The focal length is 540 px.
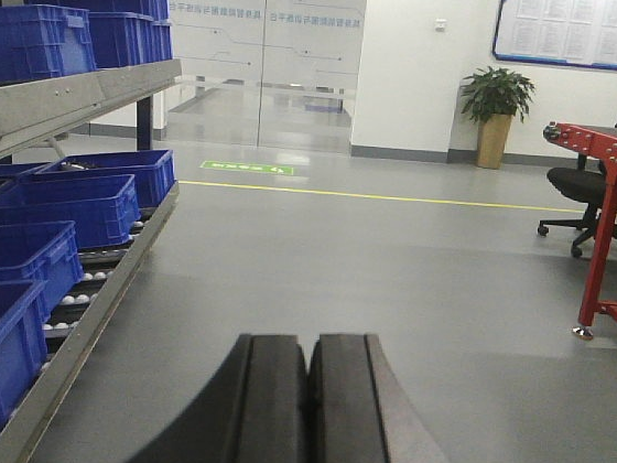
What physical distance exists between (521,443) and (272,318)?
0.943 m

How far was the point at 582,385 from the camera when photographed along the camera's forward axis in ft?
6.085

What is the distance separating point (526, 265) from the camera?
9.411ft

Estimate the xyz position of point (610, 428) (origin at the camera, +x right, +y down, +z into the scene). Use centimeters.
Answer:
(90.2, 58.6, 165.5)

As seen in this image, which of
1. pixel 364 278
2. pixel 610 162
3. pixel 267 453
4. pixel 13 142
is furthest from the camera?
pixel 364 278

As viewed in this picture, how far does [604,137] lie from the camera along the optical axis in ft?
6.976

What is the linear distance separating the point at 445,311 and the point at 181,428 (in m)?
2.294

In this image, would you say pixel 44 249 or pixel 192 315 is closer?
pixel 44 249

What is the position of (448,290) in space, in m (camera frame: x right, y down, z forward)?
(0.639, 0.267, 2.478)

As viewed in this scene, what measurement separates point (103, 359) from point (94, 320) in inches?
18.71

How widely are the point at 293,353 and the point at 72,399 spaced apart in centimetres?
165.9

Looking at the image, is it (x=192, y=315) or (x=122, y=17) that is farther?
(x=192, y=315)

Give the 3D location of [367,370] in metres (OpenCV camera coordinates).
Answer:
(0.011, 0.025, 0.100)

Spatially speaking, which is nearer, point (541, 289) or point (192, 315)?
point (192, 315)

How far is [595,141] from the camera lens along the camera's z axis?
2.183m

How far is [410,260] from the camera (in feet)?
9.121

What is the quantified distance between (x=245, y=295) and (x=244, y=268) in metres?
0.286

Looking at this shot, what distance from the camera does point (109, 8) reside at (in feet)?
6.345

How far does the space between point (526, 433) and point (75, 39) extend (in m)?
1.621

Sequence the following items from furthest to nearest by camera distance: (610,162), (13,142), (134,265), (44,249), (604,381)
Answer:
(610,162) > (604,381) > (134,265) > (44,249) > (13,142)

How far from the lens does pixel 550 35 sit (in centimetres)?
517.7

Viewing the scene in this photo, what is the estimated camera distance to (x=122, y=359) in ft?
5.744

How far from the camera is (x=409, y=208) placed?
3.669 meters
